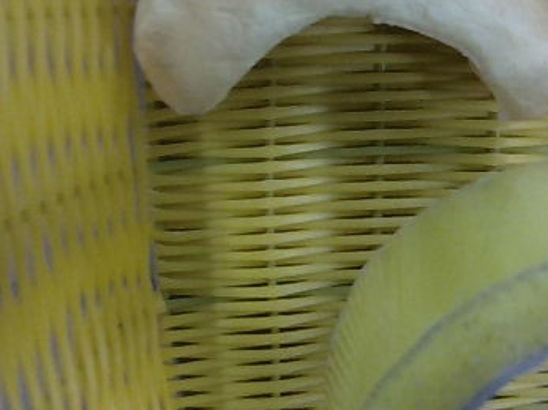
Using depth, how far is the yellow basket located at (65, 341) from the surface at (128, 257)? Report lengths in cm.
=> About 3.2cm
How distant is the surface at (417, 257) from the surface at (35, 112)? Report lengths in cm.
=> About 9.3cm
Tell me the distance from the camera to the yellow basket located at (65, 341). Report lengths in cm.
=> About 18.7cm
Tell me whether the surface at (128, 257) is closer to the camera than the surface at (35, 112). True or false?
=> False
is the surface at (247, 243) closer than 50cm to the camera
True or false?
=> True
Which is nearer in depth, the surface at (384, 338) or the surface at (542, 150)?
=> The surface at (384, 338)
